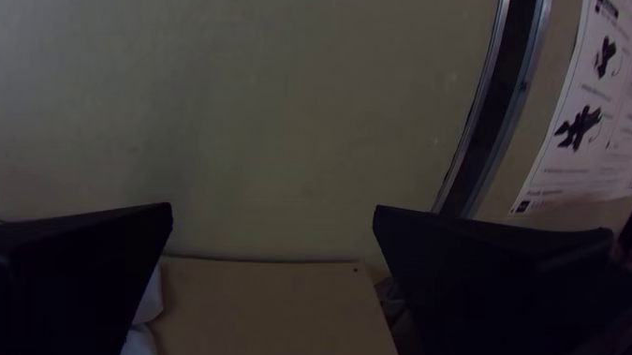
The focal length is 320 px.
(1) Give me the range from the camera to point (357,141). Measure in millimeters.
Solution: 444 millimeters
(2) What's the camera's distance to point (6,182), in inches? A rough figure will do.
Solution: 14 inches
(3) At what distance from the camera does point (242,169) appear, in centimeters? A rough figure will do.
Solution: 43 centimeters
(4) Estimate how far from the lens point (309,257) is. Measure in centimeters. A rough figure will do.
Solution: 55 centimeters
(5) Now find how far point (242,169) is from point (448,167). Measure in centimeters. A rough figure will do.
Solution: 33 centimeters
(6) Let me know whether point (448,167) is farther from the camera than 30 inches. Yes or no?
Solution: no
